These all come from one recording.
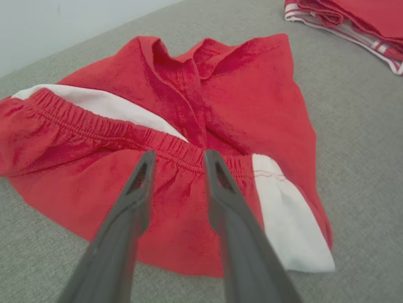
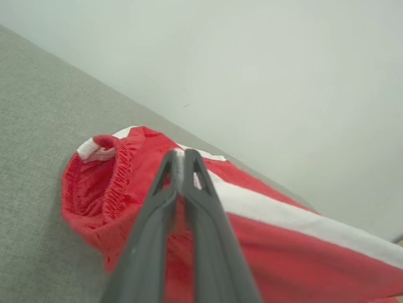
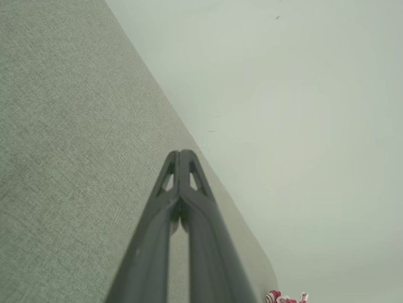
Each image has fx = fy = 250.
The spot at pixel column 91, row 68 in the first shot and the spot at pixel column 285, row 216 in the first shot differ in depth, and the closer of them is the spot at pixel column 285, row 216 in the first shot.
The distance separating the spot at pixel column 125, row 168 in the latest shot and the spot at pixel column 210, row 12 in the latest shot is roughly 42 centimeters.
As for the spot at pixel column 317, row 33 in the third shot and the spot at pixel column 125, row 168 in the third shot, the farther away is the spot at pixel column 317, row 33 in the third shot.
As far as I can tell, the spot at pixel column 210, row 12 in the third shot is 53 centimeters from the camera.
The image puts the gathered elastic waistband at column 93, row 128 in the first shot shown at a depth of 18 centimeters.
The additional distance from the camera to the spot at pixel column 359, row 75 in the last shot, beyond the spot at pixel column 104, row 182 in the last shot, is 39 centimeters.
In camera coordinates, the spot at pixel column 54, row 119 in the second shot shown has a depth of 25 centimeters.
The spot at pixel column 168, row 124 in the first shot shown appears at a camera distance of 21 centimeters.
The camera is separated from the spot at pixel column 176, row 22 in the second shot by 54 centimeters.
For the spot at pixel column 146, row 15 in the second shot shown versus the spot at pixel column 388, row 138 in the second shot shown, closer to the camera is the spot at pixel column 146, row 15 in the second shot shown.
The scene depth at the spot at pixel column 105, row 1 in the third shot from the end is 49 centimeters.
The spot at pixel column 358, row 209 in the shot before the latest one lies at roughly 108 centimeters from the camera.
